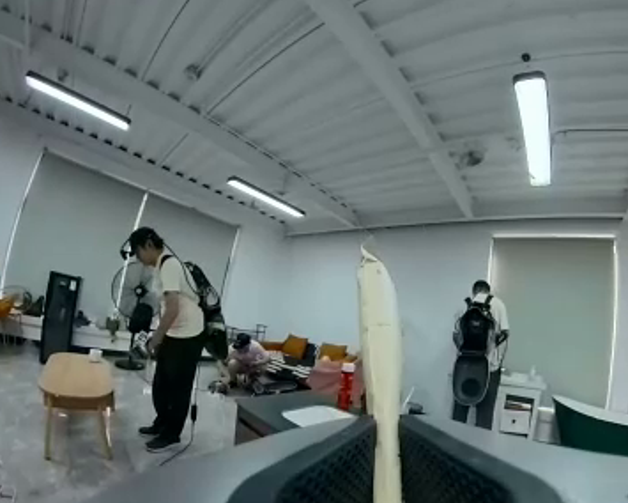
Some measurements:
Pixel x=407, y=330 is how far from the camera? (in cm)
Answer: 339.4 cm
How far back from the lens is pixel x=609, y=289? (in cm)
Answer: 184.6 cm
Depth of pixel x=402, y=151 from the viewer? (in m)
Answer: 2.560 m
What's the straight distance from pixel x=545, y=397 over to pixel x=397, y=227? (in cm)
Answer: 315.2 cm
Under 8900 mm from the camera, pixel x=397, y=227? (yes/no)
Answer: yes
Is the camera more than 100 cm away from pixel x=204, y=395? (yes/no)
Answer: yes
